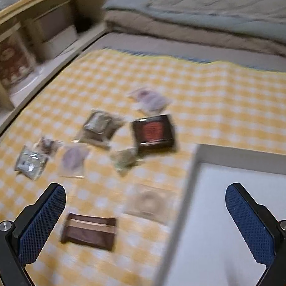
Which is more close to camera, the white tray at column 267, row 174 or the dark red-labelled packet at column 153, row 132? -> white tray
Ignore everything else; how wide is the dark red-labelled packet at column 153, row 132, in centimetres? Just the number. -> 7.6
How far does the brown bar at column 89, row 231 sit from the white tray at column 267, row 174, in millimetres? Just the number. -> 304
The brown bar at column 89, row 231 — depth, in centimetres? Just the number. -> 26.0
